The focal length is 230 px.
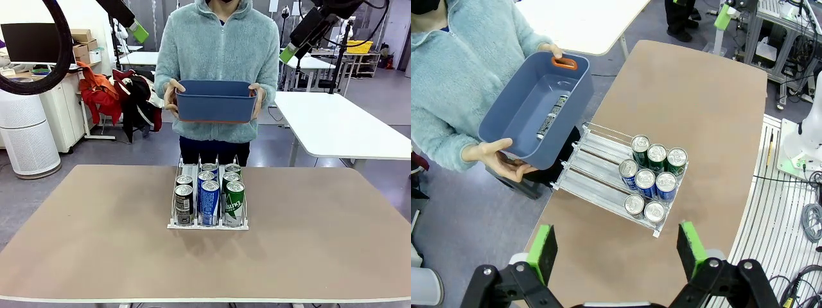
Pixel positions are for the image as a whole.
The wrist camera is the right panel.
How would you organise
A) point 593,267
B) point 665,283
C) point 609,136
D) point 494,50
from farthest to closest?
point 609,136 → point 593,267 → point 665,283 → point 494,50

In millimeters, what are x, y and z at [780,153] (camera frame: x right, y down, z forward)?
(654, -10, 774)

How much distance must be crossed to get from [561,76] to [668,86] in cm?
41.4

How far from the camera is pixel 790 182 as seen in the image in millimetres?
732

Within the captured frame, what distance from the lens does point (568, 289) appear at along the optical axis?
0.619 meters

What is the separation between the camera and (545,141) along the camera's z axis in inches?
18.32

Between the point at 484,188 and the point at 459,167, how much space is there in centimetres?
161.9

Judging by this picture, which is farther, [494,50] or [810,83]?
[810,83]

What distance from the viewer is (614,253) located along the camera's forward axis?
2.109ft

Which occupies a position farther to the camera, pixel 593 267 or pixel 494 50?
pixel 593 267

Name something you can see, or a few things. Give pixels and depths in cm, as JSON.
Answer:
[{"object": "beverage cans", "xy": [646, 183], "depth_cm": 56.3}]

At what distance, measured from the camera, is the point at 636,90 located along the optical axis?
858mm

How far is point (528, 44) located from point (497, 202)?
1566mm

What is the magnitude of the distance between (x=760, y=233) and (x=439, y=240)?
2.614 m

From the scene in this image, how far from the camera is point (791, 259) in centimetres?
61.8

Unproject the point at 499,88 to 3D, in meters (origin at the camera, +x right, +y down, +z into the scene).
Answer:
(-0.329, -0.185, 0.565)

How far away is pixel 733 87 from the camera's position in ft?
2.587

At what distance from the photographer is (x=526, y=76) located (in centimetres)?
59.0
